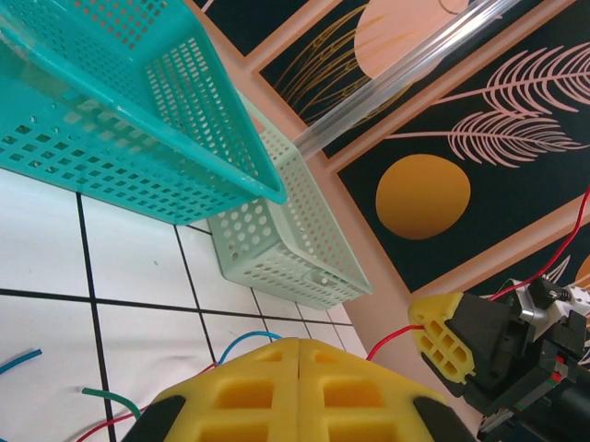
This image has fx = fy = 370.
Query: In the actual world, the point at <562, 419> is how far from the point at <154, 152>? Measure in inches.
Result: 12 in
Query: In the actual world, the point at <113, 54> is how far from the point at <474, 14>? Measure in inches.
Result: 27 in
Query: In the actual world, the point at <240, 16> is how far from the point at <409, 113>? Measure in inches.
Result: 16 in
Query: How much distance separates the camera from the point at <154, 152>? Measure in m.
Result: 0.24 m
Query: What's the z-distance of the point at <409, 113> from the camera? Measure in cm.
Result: 77 cm
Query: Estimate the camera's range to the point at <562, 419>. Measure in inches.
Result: 9 in
